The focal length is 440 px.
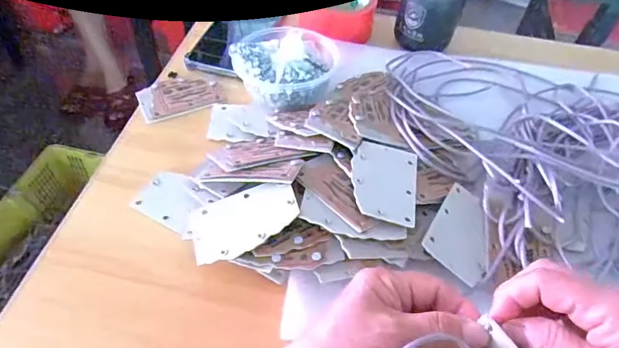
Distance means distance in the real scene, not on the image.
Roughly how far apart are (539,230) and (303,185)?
203 mm

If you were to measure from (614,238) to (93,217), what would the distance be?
449 millimetres

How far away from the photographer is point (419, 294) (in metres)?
0.27

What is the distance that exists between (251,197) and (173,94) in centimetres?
19.5

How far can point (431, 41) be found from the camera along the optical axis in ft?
1.77

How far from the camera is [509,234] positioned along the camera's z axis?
357 millimetres

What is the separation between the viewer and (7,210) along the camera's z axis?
0.94m

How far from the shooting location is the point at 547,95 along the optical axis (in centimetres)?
49.8

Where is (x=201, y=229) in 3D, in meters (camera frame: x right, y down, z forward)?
(-0.085, 0.044, 0.347)

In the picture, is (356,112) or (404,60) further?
(404,60)

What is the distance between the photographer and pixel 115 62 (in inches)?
53.10

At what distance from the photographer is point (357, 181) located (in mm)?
360

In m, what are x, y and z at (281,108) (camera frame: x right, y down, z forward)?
(-0.029, -0.069, 0.457)

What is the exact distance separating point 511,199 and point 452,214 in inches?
2.23

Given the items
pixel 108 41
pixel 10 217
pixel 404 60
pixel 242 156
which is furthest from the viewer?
pixel 108 41

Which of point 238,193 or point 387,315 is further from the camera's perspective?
point 238,193

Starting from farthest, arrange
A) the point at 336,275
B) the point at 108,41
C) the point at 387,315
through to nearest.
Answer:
the point at 108,41 > the point at 336,275 > the point at 387,315

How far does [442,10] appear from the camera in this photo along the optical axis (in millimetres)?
521

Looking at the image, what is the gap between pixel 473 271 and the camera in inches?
13.48

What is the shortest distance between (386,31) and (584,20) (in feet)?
1.35

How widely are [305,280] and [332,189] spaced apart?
7.6cm

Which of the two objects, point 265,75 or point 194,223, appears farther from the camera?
point 265,75

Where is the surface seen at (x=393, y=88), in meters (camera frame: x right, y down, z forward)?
(0.089, -0.091, 0.470)
